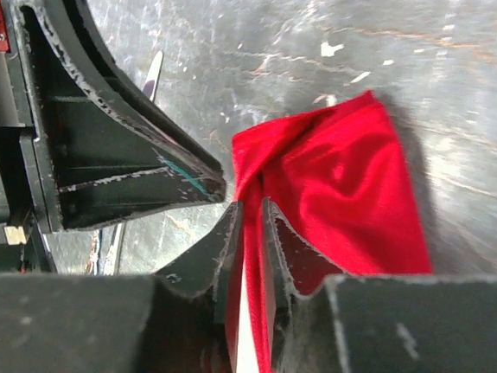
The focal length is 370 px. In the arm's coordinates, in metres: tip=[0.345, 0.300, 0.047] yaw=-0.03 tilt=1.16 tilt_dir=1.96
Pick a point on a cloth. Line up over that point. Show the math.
Cloth: at (318, 160)
Spot straight below the gripper: (308, 208)
Error right in the picture ≈ 0.016 m
Error up in the picture ≈ 0.021 m
Picture right, in the arm's axes = (cos(yaw), sin(yaw)) = (cos(-0.03), sin(-0.03)) = (1.000, -0.030)
Picture up, in the arm's axes = (-sin(yaw), cos(yaw)) = (0.030, 1.000)
Move = error right × picture right + error up × picture up = 0.016 × (1.000, -0.030) + 0.021 × (0.030, 1.000) = (0.017, 0.021) m
Target = tip + move = (0.345, 0.300) + (0.017, 0.021) = (0.362, 0.321) m
Distance to move = √(0.017² + 0.021²) = 0.027 m
Lined up to begin with (within 0.02 m)? 0.027 ≥ 0.02, so no
